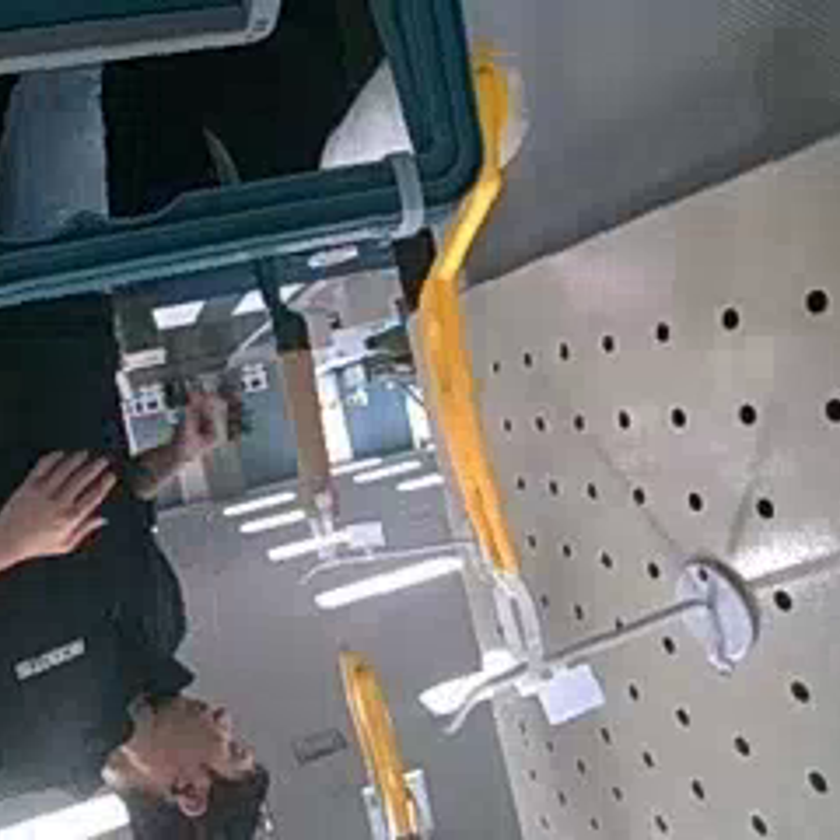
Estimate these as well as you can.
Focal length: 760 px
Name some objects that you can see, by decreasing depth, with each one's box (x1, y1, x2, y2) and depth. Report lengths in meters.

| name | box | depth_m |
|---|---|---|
| metal pegboard hook | [444, 556, 760, 735] | 0.249 |
| yellow handled tool | [420, 52, 518, 574] | 0.221 |

